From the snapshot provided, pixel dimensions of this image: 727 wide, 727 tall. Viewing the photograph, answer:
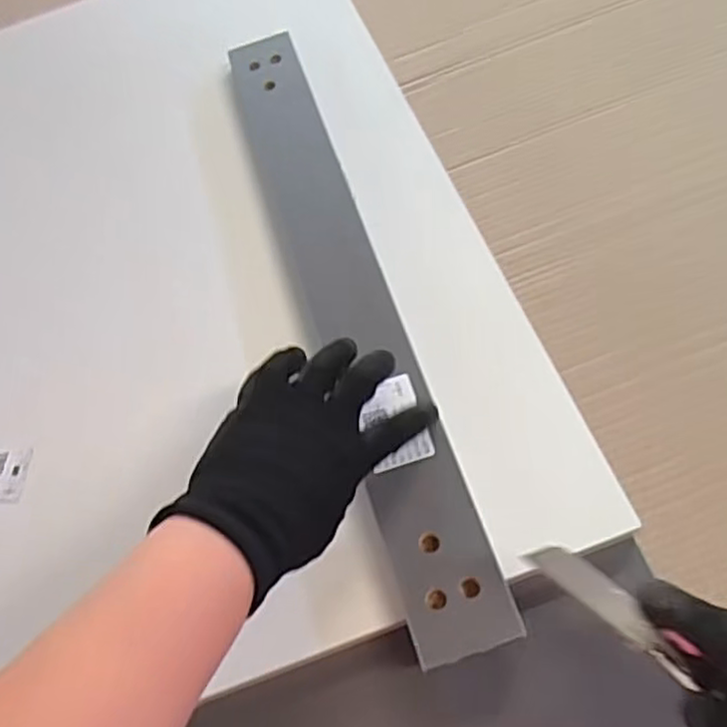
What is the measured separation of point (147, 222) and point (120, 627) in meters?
0.567

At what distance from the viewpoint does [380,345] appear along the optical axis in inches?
18.55

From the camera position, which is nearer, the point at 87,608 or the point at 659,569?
the point at 87,608

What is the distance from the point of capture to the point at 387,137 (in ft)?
1.852

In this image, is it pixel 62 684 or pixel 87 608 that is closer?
pixel 62 684

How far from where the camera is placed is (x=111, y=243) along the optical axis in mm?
707

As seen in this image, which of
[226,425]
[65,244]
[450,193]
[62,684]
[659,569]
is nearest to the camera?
[62,684]

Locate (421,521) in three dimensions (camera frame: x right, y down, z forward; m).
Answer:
(0.035, 0.095, 0.419)

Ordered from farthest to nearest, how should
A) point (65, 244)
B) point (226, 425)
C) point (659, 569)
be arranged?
point (65, 244) > point (659, 569) > point (226, 425)

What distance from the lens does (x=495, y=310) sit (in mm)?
485

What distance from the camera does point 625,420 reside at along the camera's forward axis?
19.39 inches

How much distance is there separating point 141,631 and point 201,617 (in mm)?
25

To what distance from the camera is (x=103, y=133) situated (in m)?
0.736

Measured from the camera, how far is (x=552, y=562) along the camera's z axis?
1.180ft

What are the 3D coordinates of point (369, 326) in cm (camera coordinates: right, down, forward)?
(0.4, -2.6, 48.0)

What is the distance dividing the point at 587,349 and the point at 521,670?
0.242 metres

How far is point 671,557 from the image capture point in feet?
1.502

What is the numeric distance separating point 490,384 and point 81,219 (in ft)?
1.552

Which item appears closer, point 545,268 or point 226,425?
point 226,425

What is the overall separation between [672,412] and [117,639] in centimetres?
40.1

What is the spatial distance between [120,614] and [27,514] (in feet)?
0.862

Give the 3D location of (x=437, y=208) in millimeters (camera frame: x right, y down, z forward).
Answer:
(57, -118, 529)

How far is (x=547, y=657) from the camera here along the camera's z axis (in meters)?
0.413
